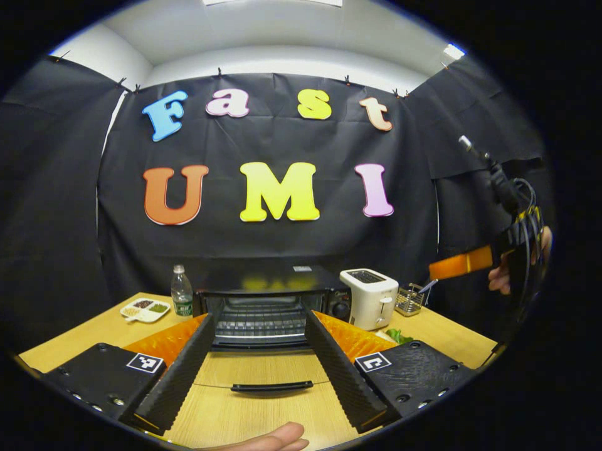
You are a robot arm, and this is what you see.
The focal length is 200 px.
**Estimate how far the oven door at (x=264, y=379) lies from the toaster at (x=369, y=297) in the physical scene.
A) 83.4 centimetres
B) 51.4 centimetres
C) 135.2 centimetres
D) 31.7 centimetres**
D

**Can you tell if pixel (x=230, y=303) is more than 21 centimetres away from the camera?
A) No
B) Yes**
B

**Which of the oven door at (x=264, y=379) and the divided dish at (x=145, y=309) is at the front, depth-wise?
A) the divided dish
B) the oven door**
B

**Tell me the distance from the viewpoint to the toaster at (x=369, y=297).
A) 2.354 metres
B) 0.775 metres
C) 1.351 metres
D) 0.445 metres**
D

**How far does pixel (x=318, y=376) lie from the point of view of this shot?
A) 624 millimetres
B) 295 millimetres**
B

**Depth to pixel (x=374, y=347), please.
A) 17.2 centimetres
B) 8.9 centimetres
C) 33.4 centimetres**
B

